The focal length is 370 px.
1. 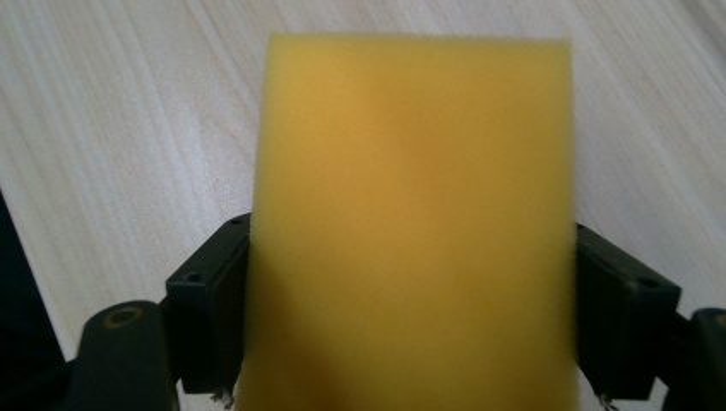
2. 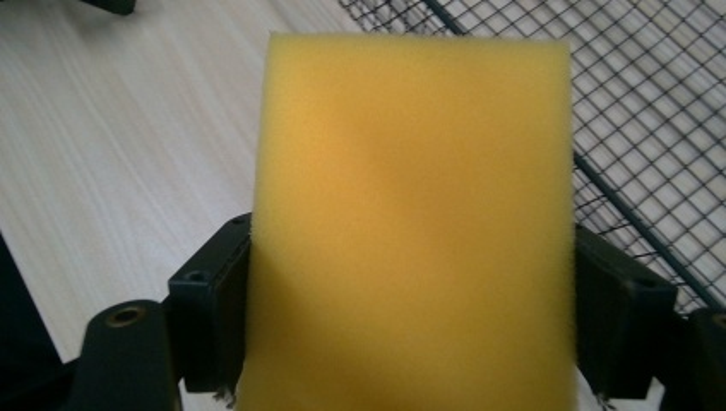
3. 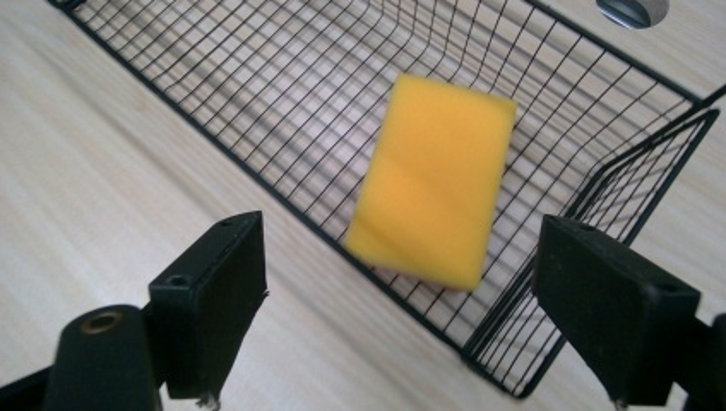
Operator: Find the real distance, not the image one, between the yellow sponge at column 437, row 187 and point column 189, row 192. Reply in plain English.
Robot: The Euclidean distance from the yellow sponge at column 437, row 187 to point column 189, row 192 measures 155 mm.
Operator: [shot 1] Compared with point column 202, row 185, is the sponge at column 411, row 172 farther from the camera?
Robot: no
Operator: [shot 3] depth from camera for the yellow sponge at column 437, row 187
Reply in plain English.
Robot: The yellow sponge at column 437, row 187 lies at roughly 178 mm from the camera.
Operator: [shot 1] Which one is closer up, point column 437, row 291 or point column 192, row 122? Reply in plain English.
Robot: Checking point column 437, row 291 against point column 192, row 122, the one with less depth is point column 437, row 291.
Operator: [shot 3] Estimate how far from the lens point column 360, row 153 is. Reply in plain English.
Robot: The distance from the camera to point column 360, row 153 is 233 mm.
